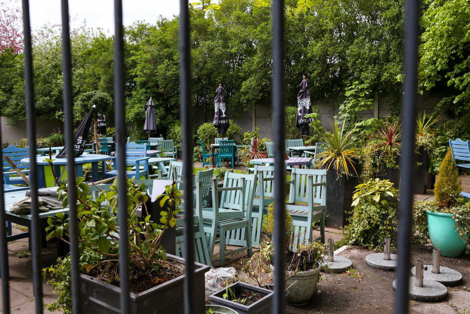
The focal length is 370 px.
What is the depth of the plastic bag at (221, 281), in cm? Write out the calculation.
Edges: (204, 279), (237, 279)
Physical size ≈ 25.7 cm
Size in the image = 237 − 204 = 33 px
Depth = focal length × physical size / size in the image = 370 × 25.7 / 33 = 288.2 cm
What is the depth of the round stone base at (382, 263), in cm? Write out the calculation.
Edges: (365, 260), (397, 262)
Physical size ≈ 30.8 cm
Size in the image = √((397 − 365)² + (262 − 260)²) = 32 px
Depth = focal length × physical size / size in the image = 370 × 30.8 / 32 = 356.1 cm
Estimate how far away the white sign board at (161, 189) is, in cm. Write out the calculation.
Edges: (171, 180), (151, 201)
Physical size ≈ 24.8 cm
Size in the image = √((171 − 151)² + (201 − 180)²) = 29 px
Depth = focal length × physical size / size in the image = 370 × 24.8 / 29 = 316.4 cm
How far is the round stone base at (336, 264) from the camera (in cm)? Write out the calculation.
Edges: (323, 263), (352, 265)
Physical size ≈ 26.4 cm
Size in the image = √((352 − 323)² + (265 − 263)²) = 29 px
Depth = focal length × physical size / size in the image = 370 × 26.4 / 29 = 336.8 cm
